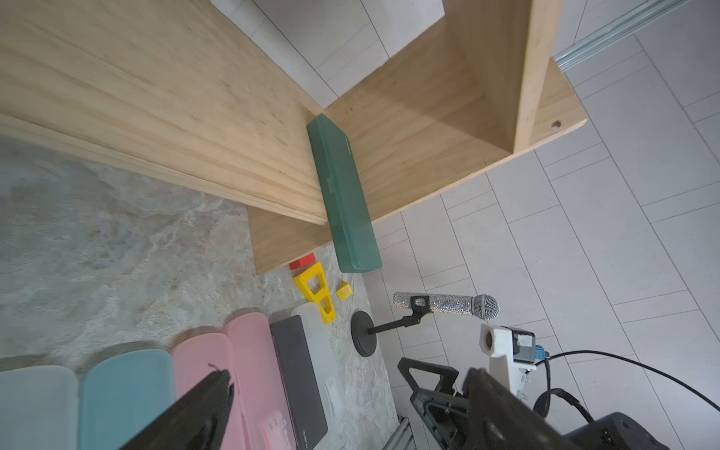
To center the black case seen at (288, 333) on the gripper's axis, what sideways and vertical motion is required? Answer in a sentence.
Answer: Aligning the claw with the black case seen at (288, 333) in the tool frame takes 106 mm left and 250 mm down.
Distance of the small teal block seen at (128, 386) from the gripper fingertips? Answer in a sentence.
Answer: Measured from the fingertips, the small teal block seen at (128, 386) is 295 mm away.
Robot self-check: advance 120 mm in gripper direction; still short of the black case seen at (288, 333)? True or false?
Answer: True.
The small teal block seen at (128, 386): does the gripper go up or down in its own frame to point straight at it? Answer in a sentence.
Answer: In the tool frame, pointing straight at the small teal block seen at (128, 386) requires the gripper to move down.
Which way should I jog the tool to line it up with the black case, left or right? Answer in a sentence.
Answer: Compared with the jaws, the black case is off to the left.
